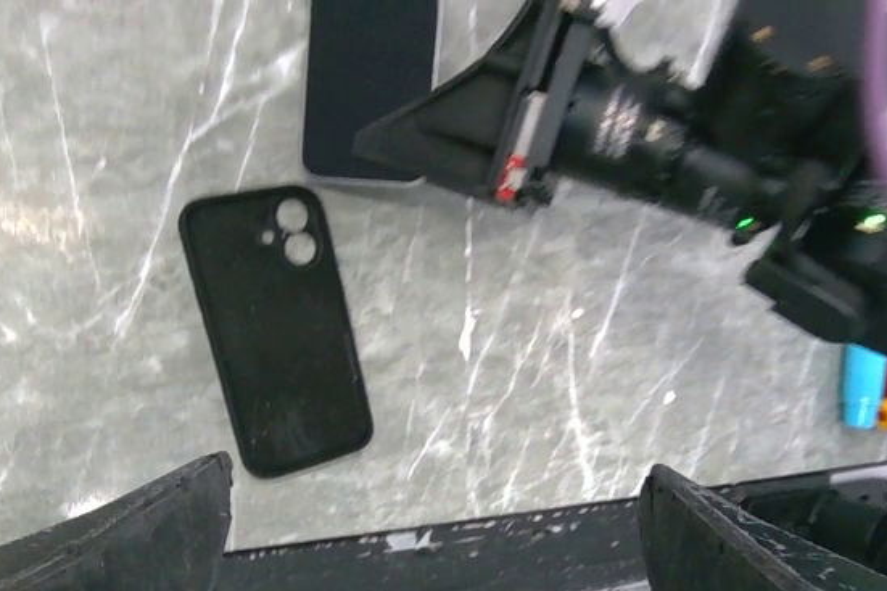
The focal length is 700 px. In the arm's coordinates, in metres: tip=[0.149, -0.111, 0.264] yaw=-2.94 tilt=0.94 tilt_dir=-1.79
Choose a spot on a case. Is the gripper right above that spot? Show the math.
Case: pixel (274, 355)
Going straight down, the gripper lands at: (221, 395)
Error right in the image ≈ 0.028 m
Error up in the image ≈ 0.022 m
Image right, in the arm's axes = (cos(yaw), sin(yaw)) = (cos(-2.94), sin(-2.94)) = (-0.980, -0.200)
Image up, in the arm's axes = (-sin(yaw), cos(yaw)) = (0.200, -0.980)
Move = error right × image right + error up × image up = 0.028 × (-0.980, -0.200) + 0.022 × (0.200, -0.980) = (-0.023, -0.027) m
Goal = tip + move = (0.149, -0.111) + (-0.023, -0.027) = (0.126, -0.138) m
Length of the move = √((-0.023)² + (-0.027)²) = 0.035 m
Lined up (within 0.02 m)? 0.035 ≥ 0.02, so no
